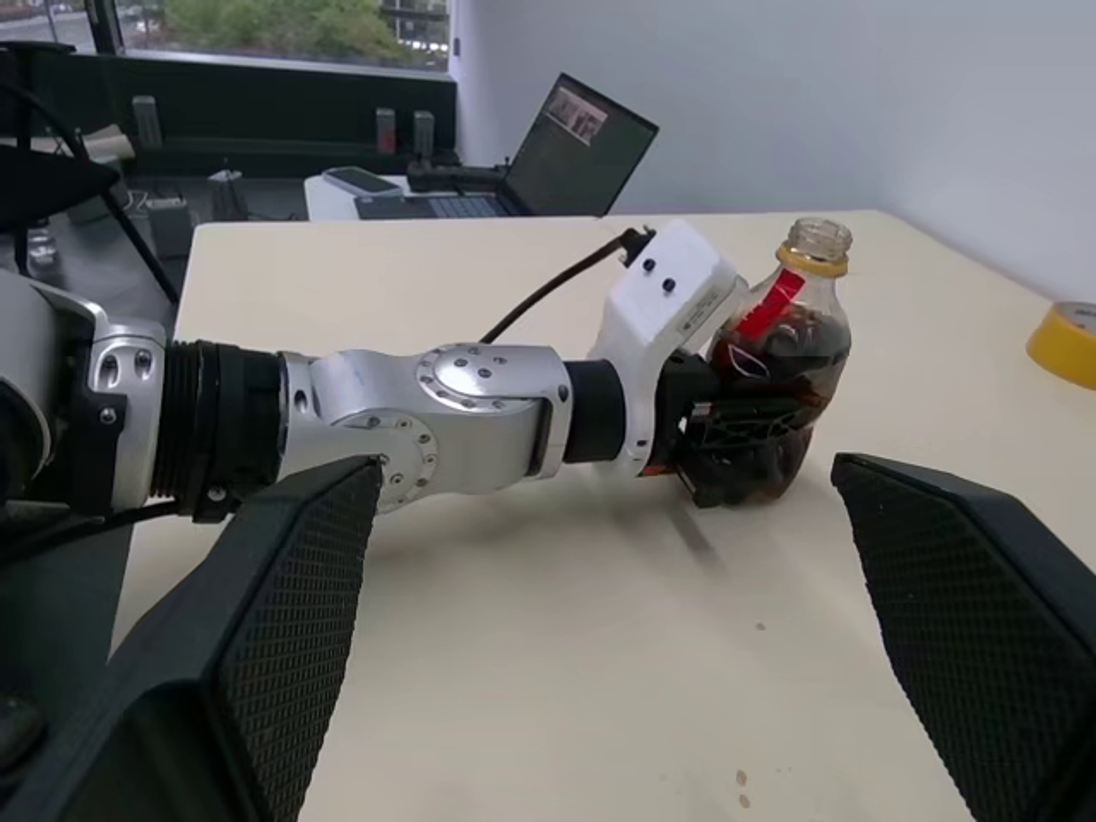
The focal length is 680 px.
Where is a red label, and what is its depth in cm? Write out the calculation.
Pixel: (766, 312)
Edge pixels: (744, 338), (796, 275)
Span in the image = sqrt((796 - 744)^2 + (338 - 275)^2) = 82 px
Actual span: about 3.6 cm
Depth = focal length * actual span / span in the image = 680 * 3.6 / 82 = 29.9 cm
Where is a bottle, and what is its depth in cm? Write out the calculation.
Pixel: (778, 355)
Edge pixels: (727, 498), (826, 219)
Span in the image = sqrt((826 - 727)^2 + (498 - 219)^2) = 296 px
Actual span: about 13.8 cm
Depth = focal length * actual span / span in the image = 680 * 13.8 / 296 = 31.7 cm
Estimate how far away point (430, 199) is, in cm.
104.0
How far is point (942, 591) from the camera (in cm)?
7.7
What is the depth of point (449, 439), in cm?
25.8
